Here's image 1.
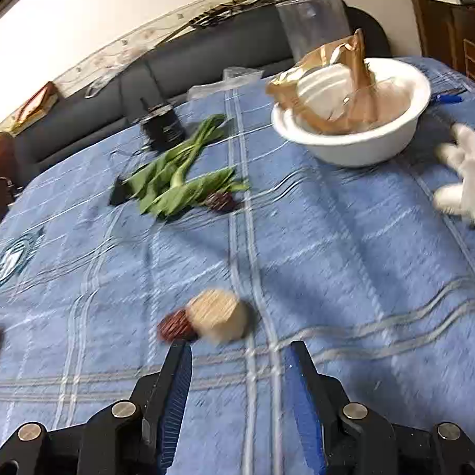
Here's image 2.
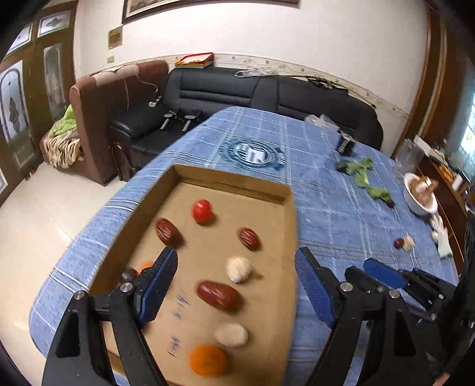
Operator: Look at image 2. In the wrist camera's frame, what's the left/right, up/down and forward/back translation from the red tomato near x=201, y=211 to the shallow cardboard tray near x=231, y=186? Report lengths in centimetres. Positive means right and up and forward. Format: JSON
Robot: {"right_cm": 3.8, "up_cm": 3.8, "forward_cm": 5.8}
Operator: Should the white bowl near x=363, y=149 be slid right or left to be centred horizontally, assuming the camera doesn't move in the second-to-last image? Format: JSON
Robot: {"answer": "left"}
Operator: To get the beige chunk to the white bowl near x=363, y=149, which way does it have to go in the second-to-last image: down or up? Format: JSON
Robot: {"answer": "up"}
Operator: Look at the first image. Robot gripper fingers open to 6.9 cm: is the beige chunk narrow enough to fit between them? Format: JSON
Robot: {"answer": true}
